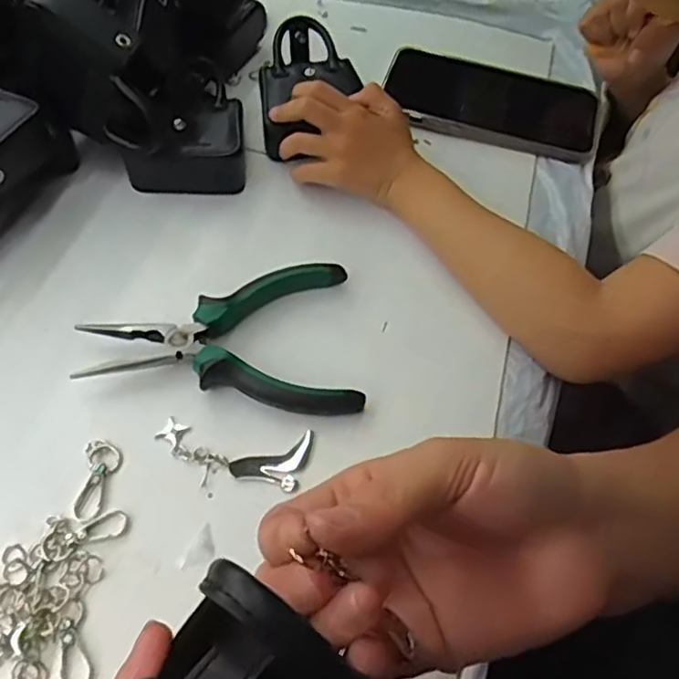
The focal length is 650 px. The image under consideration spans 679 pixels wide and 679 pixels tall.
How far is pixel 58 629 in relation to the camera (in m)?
0.29

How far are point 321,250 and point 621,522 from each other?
0.804 ft

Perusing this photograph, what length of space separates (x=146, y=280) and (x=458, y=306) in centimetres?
19.2

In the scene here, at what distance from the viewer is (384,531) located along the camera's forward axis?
0.609 ft

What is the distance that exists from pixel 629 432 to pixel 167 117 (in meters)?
0.44

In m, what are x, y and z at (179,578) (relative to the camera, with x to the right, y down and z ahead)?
(-0.076, 0.113, 0.308)

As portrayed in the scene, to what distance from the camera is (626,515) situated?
0.24m

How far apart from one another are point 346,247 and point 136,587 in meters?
0.23

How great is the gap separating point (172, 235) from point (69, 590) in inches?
8.71

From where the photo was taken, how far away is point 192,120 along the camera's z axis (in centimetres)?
43.1

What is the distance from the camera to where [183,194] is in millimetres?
439

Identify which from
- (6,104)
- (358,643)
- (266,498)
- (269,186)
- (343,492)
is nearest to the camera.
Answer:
(358,643)

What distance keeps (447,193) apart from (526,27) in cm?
25.3

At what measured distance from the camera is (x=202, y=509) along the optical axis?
0.33 meters

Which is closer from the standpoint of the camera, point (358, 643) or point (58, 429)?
point (358, 643)

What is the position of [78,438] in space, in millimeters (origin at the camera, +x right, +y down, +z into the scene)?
(-136, 52, 339)

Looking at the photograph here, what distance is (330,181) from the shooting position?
420 mm

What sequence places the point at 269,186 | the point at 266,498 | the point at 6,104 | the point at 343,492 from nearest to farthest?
the point at 343,492, the point at 266,498, the point at 6,104, the point at 269,186

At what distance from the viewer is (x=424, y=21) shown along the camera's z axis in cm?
56.7

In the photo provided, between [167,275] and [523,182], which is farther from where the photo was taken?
[523,182]

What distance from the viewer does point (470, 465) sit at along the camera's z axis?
0.685 feet

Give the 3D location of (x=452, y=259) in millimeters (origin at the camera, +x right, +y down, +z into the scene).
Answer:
(69, -49, 398)

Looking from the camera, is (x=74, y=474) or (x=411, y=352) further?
(x=411, y=352)
